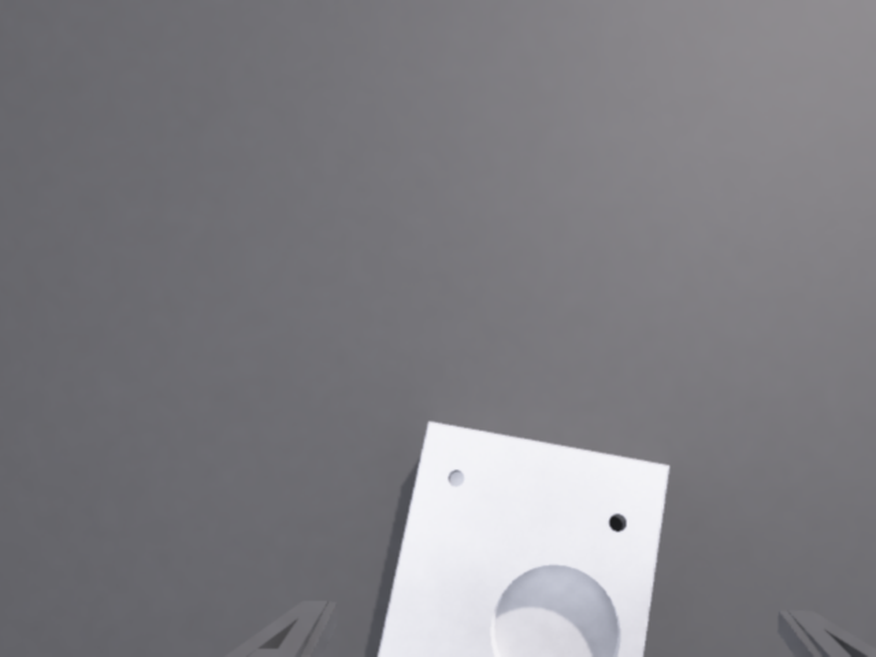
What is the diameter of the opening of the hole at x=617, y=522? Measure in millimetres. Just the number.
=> 5
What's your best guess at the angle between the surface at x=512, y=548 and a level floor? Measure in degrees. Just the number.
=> 0
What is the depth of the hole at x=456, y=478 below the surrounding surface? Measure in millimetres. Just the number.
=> 5
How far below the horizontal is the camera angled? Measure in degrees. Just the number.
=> 72
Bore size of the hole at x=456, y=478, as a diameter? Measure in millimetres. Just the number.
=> 4
